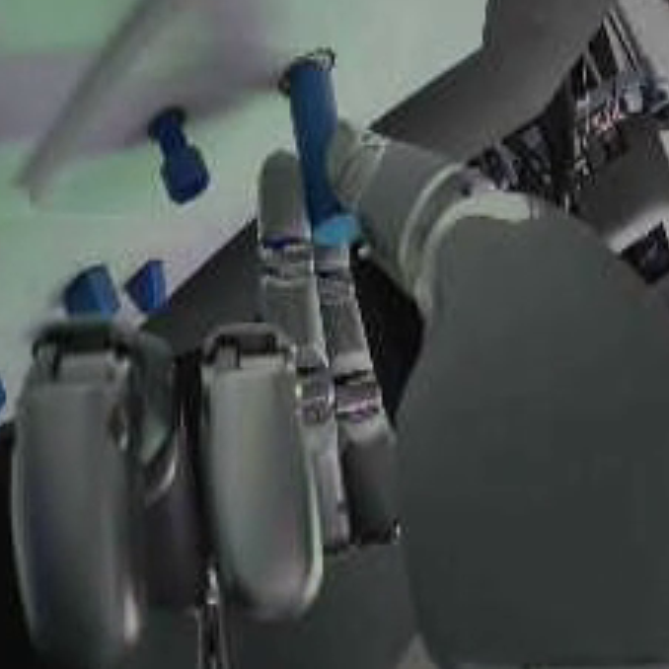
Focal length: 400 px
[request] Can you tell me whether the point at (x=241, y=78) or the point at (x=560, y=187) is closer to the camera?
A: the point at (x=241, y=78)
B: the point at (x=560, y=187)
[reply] A
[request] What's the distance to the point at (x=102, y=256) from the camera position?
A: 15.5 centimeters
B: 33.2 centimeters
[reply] A
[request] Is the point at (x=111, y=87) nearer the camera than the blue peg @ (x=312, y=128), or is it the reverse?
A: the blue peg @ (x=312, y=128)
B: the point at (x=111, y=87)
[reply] B
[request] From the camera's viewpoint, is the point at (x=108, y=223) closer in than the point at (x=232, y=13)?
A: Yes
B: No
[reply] B
